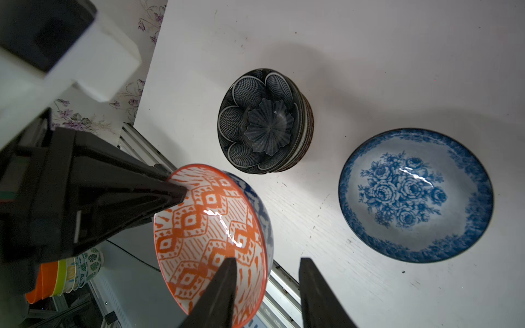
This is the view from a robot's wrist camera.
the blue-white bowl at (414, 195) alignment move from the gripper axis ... 6.8 inches to the right, 1.5 inches down
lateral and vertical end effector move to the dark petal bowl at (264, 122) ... 0.0 inches to the left, 0.8 inches up
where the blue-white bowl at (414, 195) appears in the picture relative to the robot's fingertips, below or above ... above
